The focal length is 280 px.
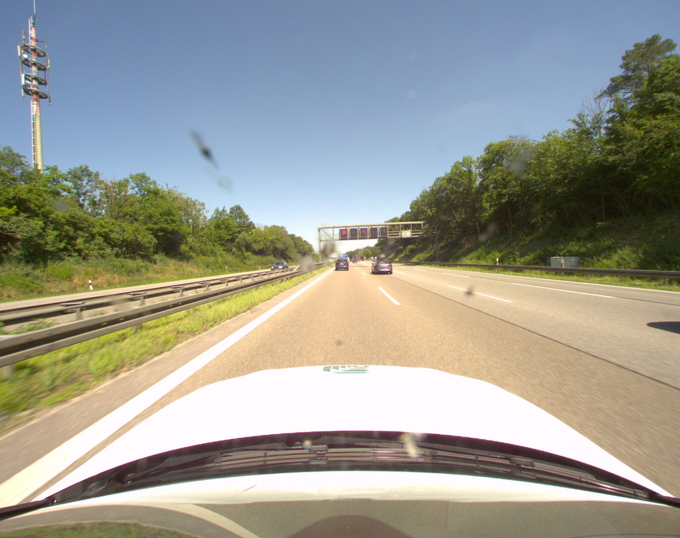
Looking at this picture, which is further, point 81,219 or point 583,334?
point 81,219

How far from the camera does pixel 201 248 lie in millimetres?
60635

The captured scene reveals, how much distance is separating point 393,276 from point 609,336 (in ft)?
58.6

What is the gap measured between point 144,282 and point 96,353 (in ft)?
124

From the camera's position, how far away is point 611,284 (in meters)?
14.2

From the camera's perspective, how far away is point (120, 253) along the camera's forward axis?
39626 mm

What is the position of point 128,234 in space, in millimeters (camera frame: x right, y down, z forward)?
(-28390, -4622, 38261)

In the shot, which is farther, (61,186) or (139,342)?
(61,186)

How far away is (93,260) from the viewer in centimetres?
3339

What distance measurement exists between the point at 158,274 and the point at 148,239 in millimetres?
5259

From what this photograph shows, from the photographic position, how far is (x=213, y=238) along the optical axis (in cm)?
7275

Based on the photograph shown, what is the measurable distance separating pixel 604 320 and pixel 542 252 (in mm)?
23706

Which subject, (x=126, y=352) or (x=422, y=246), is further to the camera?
(x=422, y=246)

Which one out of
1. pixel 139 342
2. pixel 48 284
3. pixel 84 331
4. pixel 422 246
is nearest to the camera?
pixel 84 331

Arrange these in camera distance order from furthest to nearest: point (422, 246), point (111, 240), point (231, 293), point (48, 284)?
1. point (422, 246)
2. point (111, 240)
3. point (48, 284)
4. point (231, 293)

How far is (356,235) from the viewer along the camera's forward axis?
53.9 m

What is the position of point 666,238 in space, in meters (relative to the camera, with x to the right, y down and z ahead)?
(20.62, -1.90, 17.77)

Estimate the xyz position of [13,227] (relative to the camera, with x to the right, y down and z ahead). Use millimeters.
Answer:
(-27736, -3547, 24291)

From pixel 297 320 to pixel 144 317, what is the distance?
3.20 metres

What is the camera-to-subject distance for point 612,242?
20290 mm

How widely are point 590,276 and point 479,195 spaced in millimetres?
31200

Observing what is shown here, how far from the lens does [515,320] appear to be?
6590 mm

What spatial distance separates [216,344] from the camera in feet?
17.2
